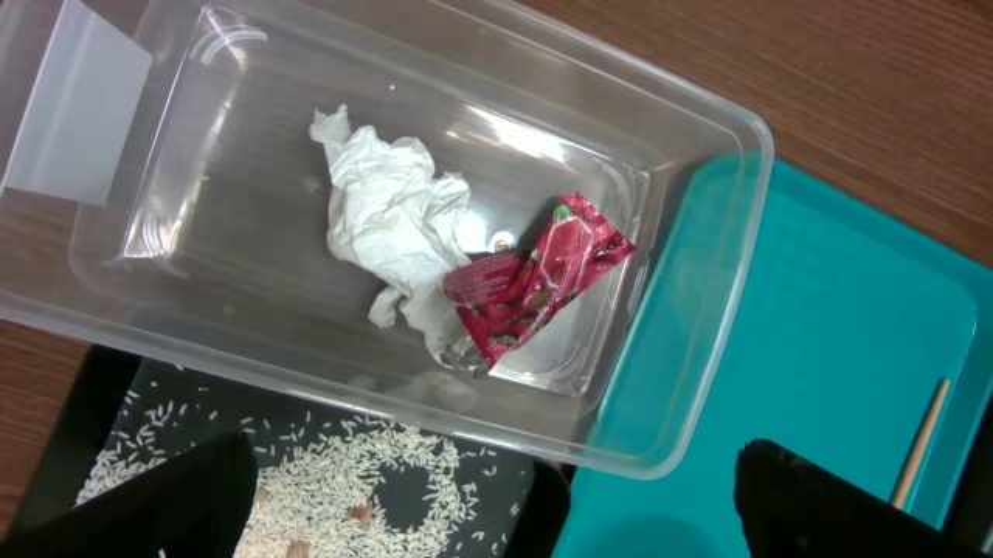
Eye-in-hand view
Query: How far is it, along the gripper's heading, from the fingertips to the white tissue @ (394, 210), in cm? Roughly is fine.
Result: approx. 18 centimeters
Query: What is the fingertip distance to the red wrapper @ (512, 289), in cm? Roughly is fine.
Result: approx. 20 centimeters
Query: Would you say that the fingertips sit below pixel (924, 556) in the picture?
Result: no
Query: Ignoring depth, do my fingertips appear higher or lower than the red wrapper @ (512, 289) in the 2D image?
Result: lower
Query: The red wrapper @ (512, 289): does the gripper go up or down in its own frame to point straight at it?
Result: down
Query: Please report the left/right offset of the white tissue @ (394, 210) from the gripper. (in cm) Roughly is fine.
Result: 5 centimeters to the left
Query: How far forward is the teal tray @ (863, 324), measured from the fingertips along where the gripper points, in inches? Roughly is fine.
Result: approx. 10 inches
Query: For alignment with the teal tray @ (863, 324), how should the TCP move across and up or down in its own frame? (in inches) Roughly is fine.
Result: 11 inches to the right / 5 inches down
